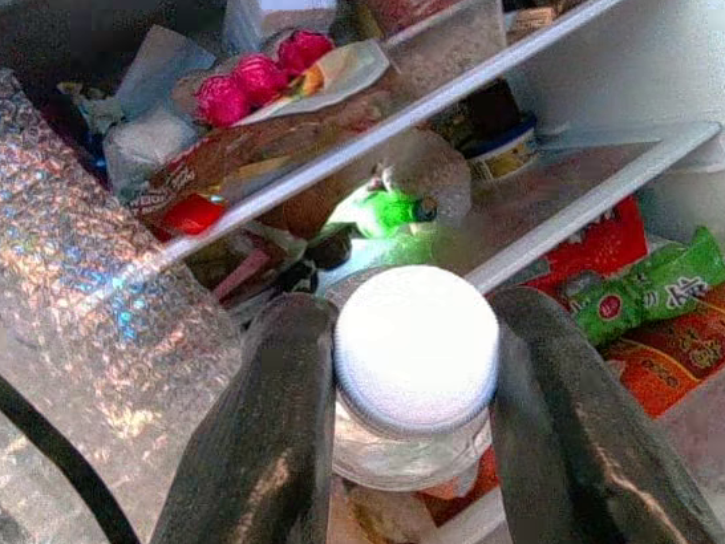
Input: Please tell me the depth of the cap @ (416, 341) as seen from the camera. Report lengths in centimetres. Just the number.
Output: 8.7
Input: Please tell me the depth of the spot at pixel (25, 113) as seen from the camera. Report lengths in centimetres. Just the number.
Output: 31.6
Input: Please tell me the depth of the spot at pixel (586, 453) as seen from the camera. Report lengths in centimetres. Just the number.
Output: 5.9
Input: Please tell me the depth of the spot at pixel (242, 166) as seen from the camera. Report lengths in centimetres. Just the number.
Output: 35.0
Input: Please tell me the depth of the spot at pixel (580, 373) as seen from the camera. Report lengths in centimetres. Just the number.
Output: 6.9
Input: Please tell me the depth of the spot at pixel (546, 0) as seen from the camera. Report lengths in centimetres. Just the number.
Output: 46.8
